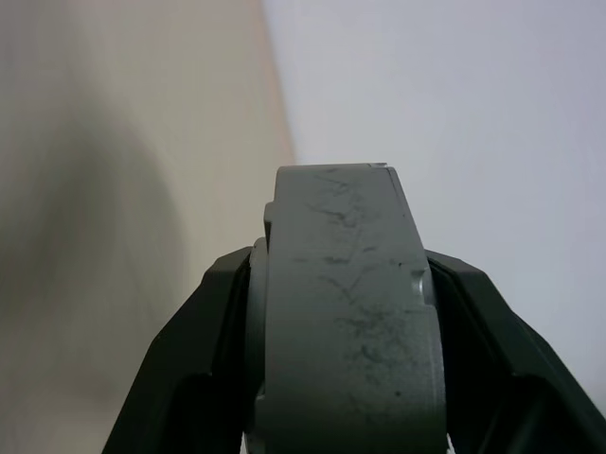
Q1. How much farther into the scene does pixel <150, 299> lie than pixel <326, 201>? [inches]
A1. Approx. 2.9 in

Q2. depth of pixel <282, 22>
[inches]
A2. Approx. 21.2 in

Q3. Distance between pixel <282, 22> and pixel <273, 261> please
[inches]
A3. Approx. 22.2 in

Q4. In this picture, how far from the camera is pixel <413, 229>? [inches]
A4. Approx. 3.0 in

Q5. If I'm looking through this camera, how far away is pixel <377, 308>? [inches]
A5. Approx. 2.6 in

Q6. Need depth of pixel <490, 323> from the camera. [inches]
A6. Approx. 2.5 in

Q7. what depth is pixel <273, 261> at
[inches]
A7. Approx. 2.8 in

